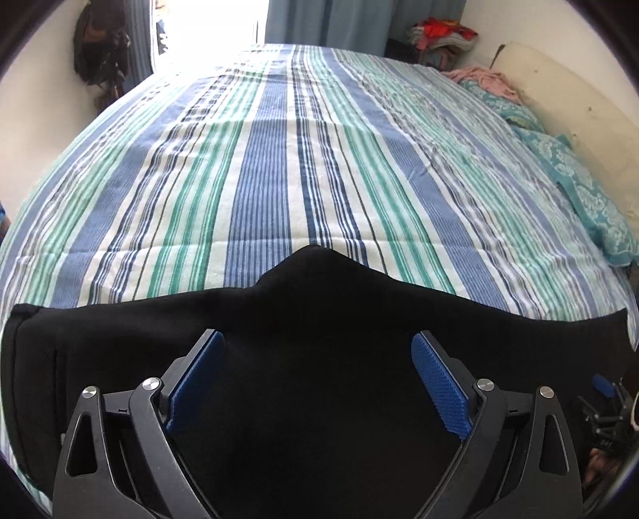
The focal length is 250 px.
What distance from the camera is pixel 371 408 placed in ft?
0.401

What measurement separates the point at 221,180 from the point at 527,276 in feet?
1.272

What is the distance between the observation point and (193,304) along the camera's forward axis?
13.9 centimetres

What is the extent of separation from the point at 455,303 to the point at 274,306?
12.5cm

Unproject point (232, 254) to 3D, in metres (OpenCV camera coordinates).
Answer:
(-0.067, -0.008, 0.191)

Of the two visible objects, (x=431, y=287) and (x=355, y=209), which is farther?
(x=355, y=209)

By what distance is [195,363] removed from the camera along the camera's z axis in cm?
8.3

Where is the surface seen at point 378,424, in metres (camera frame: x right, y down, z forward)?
(0.036, 0.092, 0.117)

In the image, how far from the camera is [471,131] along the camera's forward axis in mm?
538

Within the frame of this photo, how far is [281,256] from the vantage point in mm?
193

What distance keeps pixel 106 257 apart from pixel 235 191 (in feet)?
0.496

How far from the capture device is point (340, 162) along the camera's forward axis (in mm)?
290

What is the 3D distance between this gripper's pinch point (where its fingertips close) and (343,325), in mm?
23

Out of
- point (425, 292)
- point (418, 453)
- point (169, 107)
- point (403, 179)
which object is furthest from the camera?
point (169, 107)

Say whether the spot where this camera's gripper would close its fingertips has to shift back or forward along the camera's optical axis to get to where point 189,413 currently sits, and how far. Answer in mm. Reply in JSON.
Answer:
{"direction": "back", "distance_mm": 63}

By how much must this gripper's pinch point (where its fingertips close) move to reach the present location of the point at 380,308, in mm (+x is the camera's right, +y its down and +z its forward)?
(41, -7, 21)

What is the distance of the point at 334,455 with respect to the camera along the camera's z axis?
10.4cm

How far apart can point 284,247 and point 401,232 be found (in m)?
0.116

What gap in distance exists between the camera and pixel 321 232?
0.701 feet

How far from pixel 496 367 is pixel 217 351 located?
0.198 metres

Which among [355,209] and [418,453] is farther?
[355,209]

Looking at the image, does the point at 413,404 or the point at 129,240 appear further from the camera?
the point at 129,240

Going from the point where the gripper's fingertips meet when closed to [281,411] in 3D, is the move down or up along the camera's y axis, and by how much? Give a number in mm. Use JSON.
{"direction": "down", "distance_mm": 45}

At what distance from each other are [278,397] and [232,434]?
1.36 inches

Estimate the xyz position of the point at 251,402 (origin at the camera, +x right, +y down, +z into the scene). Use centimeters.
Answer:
(-3.5, 7.5, 11.5)

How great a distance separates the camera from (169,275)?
0.566 ft

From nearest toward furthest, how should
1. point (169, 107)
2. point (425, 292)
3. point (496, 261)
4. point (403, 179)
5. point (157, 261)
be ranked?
point (425, 292)
point (157, 261)
point (496, 261)
point (403, 179)
point (169, 107)
